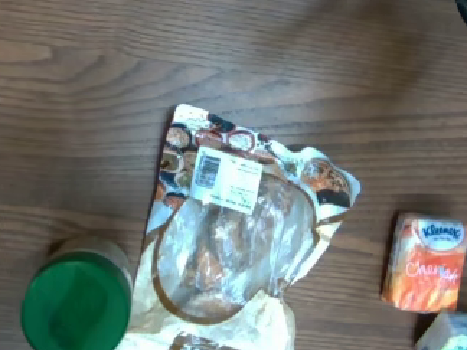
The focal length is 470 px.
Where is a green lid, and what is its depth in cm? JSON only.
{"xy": [78, 294], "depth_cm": 28.1}
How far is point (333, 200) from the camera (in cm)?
35.4
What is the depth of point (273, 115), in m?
0.38
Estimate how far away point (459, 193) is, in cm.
39.5
